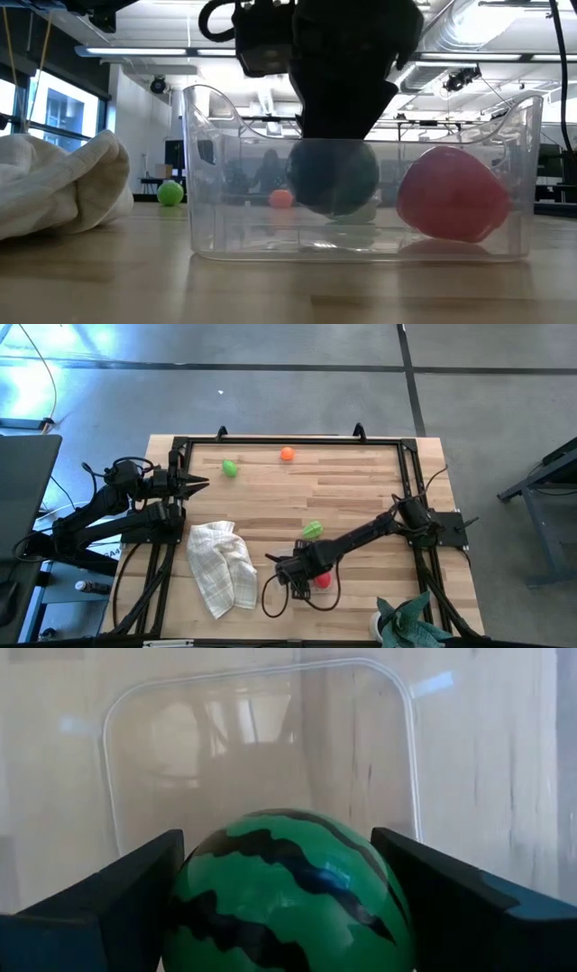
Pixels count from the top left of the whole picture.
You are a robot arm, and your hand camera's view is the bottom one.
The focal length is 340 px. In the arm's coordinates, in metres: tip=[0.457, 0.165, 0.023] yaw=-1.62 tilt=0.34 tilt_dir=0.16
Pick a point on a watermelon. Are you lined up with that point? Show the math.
Watermelon: at (290, 883)
Spot straight below the gripper: (281, 843)
Gap right in the picture ~ 0.001 m
Gap up in the picture ~ 0.000 m
Picture right, in the arm's axes = (cos(yaw), sin(yaw)) = (cos(-1.62), sin(-1.62)) = (-0.049, -0.999)
Picture up, in the arm's axes = (-sin(yaw), cos(yaw)) = (0.999, -0.049)
Move = gap right * picture right + gap up * picture up = 0.001 * (-0.049, -0.999) + 0.000 * (0.999, -0.049) = (0.000, -0.001) m
New position = tip + move = (0.457, 0.165) + (0.000, -0.001) = (0.457, 0.164) m
Distance to move = sqrt(0.000**2 + (-0.001)**2) = 0.001 m
Lined up (within 0.02 m)? 0.001 < 0.02, so yes
